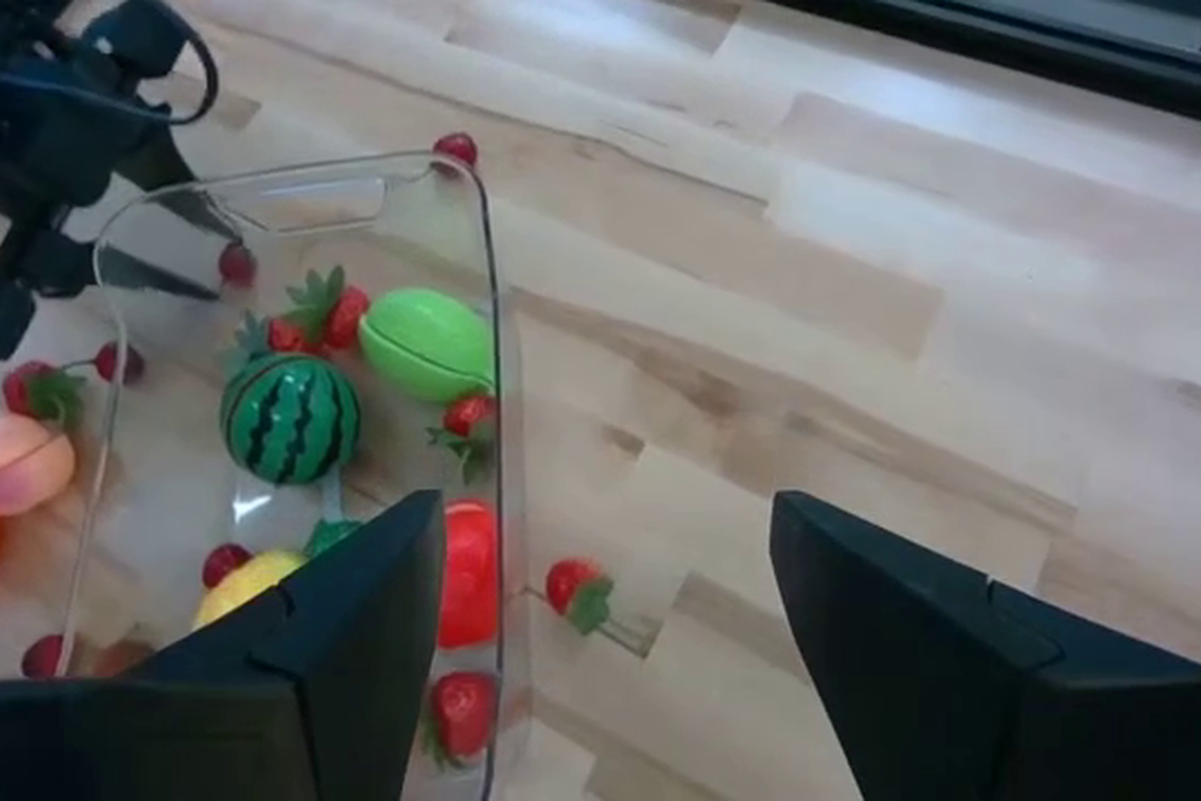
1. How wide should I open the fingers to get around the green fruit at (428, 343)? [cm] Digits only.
6.3
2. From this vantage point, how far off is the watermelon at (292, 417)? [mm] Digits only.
316
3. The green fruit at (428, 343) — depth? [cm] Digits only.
33.1
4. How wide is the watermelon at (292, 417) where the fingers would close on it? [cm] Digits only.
5.9
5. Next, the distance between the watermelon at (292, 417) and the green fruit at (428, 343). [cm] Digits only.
6.7
